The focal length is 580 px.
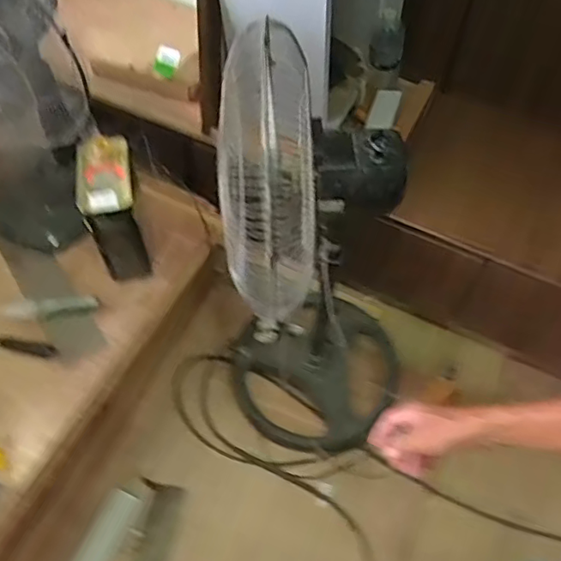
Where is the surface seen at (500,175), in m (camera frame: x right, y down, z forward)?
(0.519, -0.248, 1.339)

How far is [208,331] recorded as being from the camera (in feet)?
4.64

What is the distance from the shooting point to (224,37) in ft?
3.41

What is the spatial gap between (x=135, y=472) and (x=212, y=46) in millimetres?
902

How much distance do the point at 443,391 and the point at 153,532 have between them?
71.9 cm

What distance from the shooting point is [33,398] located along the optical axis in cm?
108.0

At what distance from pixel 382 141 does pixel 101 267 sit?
67.2 centimetres

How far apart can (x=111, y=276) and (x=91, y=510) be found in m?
0.50

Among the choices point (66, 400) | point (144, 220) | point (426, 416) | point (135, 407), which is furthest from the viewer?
point (135, 407)

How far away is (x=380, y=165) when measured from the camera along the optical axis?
0.74 meters

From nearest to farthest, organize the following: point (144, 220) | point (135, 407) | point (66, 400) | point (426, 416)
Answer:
point (426, 416)
point (66, 400)
point (144, 220)
point (135, 407)

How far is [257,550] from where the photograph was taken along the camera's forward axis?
127.5 cm

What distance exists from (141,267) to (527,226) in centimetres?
96.3

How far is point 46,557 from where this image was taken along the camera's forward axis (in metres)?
1.22

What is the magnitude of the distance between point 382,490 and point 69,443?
0.66 metres

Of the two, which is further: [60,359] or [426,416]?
[60,359]

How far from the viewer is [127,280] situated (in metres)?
1.18

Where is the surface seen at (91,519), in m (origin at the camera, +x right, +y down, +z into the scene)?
(-0.391, 0.494, 1.269)

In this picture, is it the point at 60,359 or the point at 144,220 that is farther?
the point at 144,220

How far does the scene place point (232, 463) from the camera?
1.33 meters

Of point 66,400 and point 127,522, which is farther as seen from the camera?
point 127,522

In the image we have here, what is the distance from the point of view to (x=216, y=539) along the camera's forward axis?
1.28 meters

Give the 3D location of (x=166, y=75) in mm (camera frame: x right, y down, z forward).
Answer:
(-245, -444, 1244)
